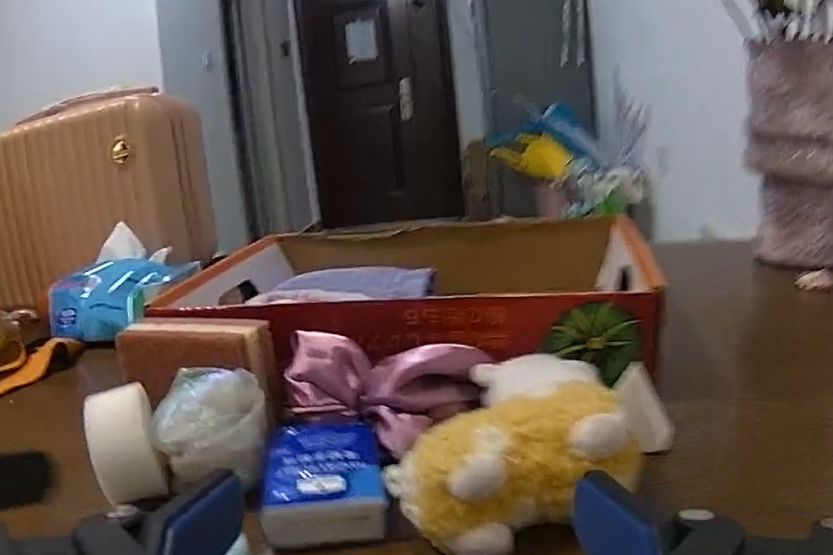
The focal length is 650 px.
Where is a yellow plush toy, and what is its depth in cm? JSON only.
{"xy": [513, 465], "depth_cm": 24.1}
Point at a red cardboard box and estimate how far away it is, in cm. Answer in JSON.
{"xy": [647, 300], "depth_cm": 33.7}
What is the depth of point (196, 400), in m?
0.303
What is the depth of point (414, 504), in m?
0.249
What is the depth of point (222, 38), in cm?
335.3
